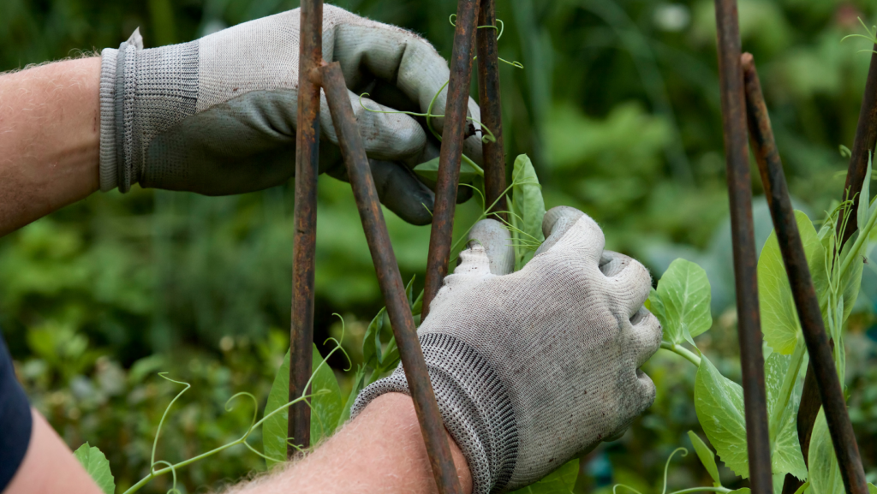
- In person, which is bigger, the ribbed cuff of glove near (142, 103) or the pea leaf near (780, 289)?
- The bigger one is the ribbed cuff of glove.
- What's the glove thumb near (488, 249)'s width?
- Best guess: 28 mm.
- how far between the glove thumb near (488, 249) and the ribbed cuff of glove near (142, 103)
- Somewhere around 228 mm.
